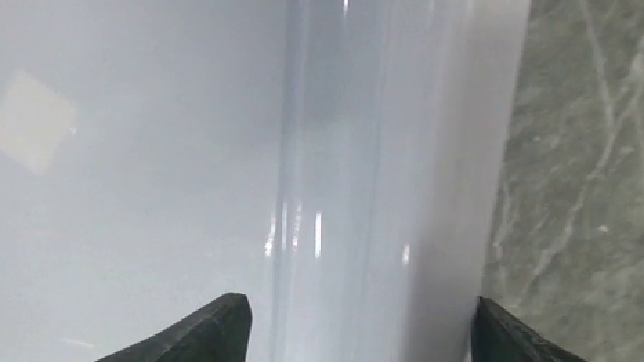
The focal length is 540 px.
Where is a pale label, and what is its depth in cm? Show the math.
Location: (29, 122)
Endpoints: (10, 157), (52, 90)
Size in pixels = √((52 - 10)² + (157 - 90)²) = 79 px
Actual size ≈ 3.8 cm
Distance from the camera = focal length · actual size / size in pixels = 540 · 3.8 / 79 = 26.0 cm
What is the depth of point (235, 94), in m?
0.26
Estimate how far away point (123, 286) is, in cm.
27.5
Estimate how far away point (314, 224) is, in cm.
28.1
